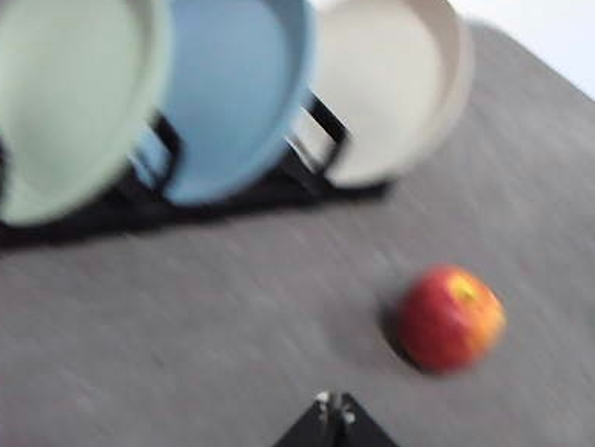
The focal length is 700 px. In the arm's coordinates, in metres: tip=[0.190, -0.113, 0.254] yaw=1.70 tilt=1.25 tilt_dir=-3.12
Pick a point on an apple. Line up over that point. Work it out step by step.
Apple: pixel (452, 318)
Going straight down, the gripper lands: below the picture
Gap right in the picture: about 0.147 m
Gap up in the picture: about 0.269 m
Picture right, in the arm's axes = (cos(yaw), sin(yaw)) = (cos(1.70), sin(1.70)) = (-0.129, 0.992)
Picture up, in the arm's axes = (-sin(yaw), cos(yaw)) = (-0.992, -0.129)
Move = gap right * picture right + gap up * picture up = 0.147 * (-0.129, 0.992) + 0.269 * (-0.992, -0.129) = (-0.286, 0.111) m
Goal = tip + move = (0.190, -0.113) + (-0.286, 0.111) = (-0.096, -0.002) m
Distance to move = sqrt((-0.286)^2 + 0.111^2) = 0.307 m
Lined up already (within 0.02 m)? 0.307 >= 0.02, so no
